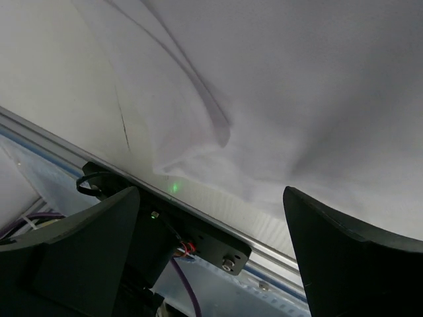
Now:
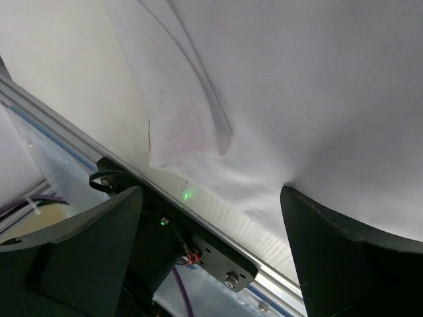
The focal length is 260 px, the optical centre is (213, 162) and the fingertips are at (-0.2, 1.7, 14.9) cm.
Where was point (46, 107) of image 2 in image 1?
[24, 120]
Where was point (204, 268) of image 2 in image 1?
[202, 257]
